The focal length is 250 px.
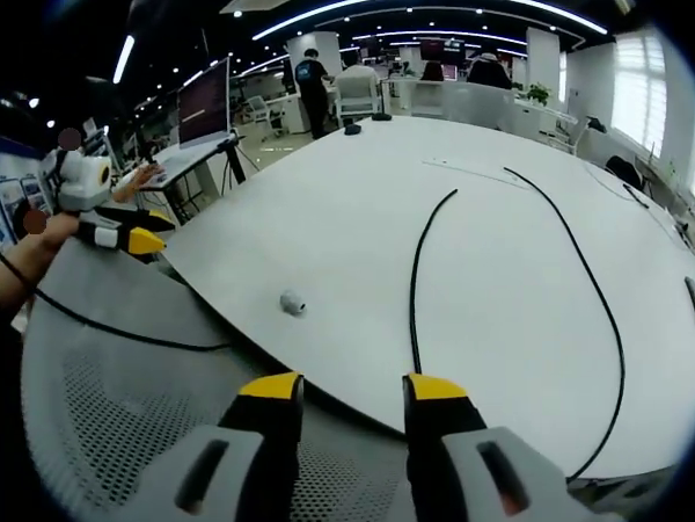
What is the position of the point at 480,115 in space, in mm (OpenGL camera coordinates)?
(744, 842, -1066)

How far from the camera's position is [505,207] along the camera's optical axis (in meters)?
0.412

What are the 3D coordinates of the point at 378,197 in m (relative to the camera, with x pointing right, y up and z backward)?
(0.061, 0.128, -0.481)

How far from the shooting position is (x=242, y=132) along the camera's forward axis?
4414mm

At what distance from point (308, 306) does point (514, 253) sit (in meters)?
0.322

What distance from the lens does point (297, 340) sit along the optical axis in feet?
0.901

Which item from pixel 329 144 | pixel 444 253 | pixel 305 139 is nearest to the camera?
pixel 444 253

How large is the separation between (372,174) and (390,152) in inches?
6.47

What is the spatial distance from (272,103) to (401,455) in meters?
5.192

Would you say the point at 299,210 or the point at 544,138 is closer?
the point at 299,210

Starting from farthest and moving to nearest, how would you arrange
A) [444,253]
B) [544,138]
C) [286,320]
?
[544,138]
[444,253]
[286,320]

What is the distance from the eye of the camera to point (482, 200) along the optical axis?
435 mm

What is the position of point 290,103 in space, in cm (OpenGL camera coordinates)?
(-106.0, 285.0, -369.7)

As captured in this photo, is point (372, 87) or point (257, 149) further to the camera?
point (257, 149)

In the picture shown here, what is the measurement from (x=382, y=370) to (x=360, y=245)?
0.202m

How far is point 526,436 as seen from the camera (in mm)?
144

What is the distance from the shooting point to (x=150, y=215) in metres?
0.252

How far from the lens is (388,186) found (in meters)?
0.510

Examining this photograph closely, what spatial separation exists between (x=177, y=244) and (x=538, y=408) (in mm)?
719

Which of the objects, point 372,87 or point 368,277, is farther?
point 372,87

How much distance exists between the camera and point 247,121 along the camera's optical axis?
14.502ft

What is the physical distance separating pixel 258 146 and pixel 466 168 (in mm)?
4325

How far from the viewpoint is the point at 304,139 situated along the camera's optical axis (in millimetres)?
3664
